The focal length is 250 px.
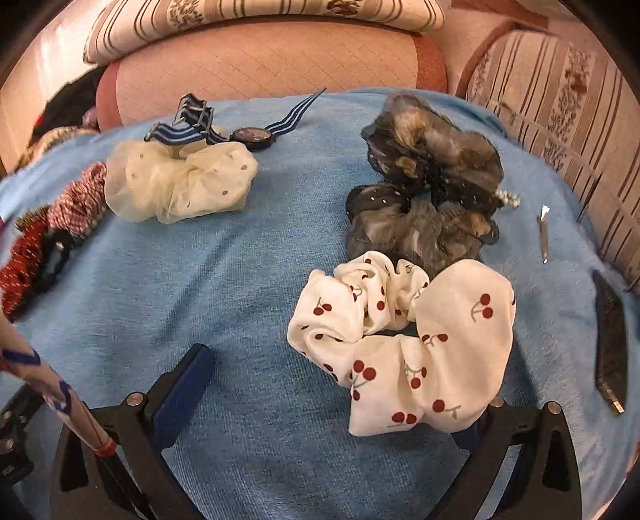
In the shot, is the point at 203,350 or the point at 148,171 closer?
the point at 203,350

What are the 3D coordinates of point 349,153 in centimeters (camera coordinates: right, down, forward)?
(3.1, -11.4, 20.6)

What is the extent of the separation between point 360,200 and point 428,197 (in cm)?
4.1

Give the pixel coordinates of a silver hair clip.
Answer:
(543, 232)

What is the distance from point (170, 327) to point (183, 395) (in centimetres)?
4.7

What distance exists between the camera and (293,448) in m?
0.083

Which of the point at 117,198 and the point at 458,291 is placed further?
the point at 117,198

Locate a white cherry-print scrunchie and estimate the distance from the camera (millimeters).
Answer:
(404, 340), 75 millimeters

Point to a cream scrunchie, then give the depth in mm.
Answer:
(180,180), 130 mm

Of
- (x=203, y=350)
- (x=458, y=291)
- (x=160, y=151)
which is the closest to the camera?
(x=458, y=291)

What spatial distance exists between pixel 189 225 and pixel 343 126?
0.675 ft

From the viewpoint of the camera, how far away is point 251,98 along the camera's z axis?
0.354 m

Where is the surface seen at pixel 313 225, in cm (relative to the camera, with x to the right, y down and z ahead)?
(-0.2, -3.2, 15.3)

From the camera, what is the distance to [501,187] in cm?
18.7

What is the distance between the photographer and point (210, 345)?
0.107 m

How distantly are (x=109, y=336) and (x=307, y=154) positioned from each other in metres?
0.209

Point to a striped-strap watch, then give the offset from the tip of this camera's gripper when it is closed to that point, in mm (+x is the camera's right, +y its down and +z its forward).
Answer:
(252, 136), offset (-60, -166, 67)

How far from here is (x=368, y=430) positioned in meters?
0.068

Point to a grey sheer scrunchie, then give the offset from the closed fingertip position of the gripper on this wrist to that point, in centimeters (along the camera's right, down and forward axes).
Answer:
(428, 184), offset (6.3, -8.8, -0.7)

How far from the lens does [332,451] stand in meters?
0.083

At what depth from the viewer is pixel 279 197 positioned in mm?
168

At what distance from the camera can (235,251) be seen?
139mm
